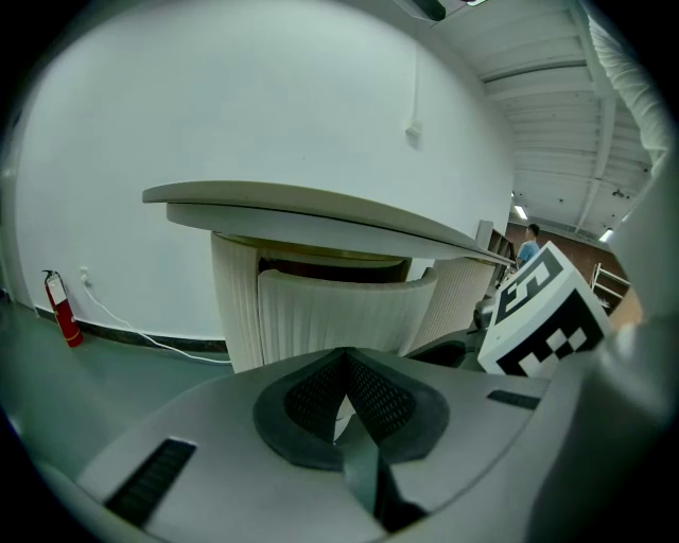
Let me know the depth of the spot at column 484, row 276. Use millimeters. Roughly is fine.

540 mm, roughly.

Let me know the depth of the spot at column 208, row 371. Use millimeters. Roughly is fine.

558 mm, roughly.

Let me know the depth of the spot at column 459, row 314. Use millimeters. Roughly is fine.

618 mm, roughly.

